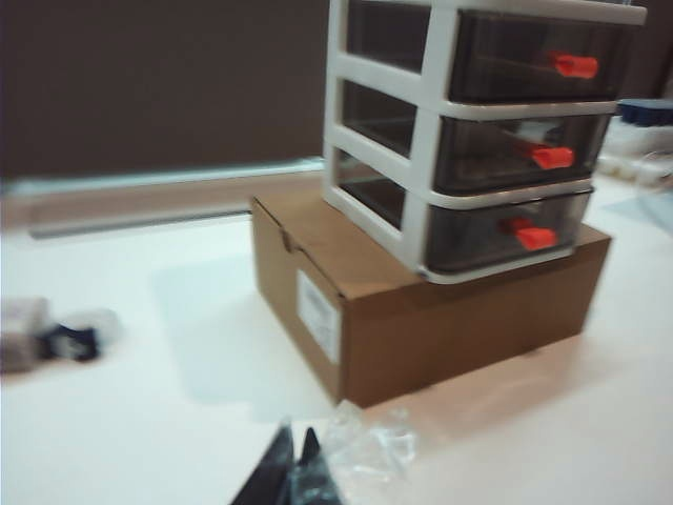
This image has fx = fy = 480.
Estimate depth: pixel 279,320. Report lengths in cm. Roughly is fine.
around 40 centimetres
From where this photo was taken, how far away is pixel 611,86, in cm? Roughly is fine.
around 29 centimetres
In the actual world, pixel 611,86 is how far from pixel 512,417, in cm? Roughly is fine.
around 22 centimetres
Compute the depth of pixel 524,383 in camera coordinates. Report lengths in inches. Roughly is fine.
around 14 inches
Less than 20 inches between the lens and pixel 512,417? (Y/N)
Y
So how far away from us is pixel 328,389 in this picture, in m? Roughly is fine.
around 0.32 metres
